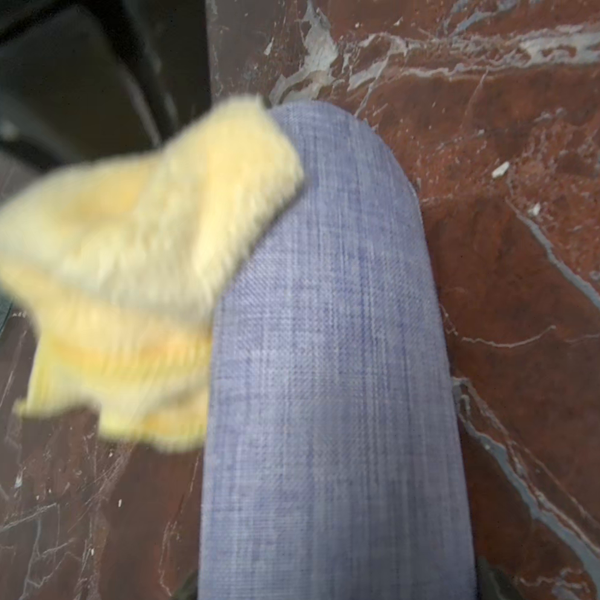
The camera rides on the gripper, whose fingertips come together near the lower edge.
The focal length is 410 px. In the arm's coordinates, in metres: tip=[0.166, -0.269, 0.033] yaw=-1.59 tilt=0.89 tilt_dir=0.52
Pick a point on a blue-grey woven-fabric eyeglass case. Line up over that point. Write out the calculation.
Blue-grey woven-fabric eyeglass case: at (329, 407)
Going straight down, the gripper lands at: (350, 590)
Gap right in the image ~ 0.010 m (measured parallel to the ground, though from here the point appears left of the landing spot)
Gap up in the image ~ 0.036 m
Image right, in the arm's axes = (cos(yaw), sin(yaw)) = (cos(-1.59), sin(-1.59)) = (-0.019, -1.000)
Image up, in the arm's axes = (-sin(yaw), cos(yaw)) = (1.000, -0.019)
Move = gap right * image right + gap up * image up = 0.010 * (-0.019, -1.000) + 0.036 * (1.000, -0.019) = (0.036, -0.011) m
Target = tip + move = (0.166, -0.269) + (0.036, -0.011) = (0.202, -0.280) m
Distance to move = sqrt(0.036**2 + (-0.011)**2) = 0.038 m
Lined up before moving (within 0.02 m)? 0.038 >= 0.02, so no
